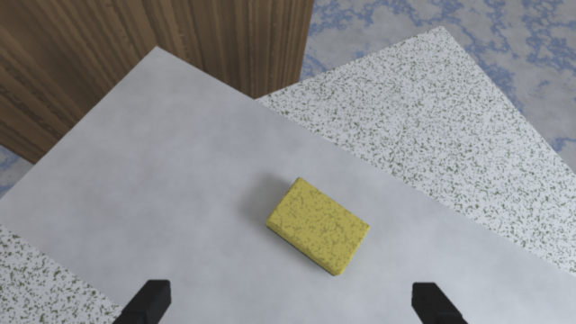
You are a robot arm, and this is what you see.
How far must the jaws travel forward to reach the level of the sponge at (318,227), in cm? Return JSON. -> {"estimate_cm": 17.5}
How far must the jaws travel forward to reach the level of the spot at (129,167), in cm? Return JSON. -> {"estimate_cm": 22.0}
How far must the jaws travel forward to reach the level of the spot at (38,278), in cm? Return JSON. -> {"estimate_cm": 15.4}
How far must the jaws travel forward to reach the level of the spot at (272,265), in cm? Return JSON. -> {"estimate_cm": 18.0}
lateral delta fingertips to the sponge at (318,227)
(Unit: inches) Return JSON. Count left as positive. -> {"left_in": -1.0}
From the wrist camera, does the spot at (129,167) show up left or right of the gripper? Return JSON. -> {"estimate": "left"}
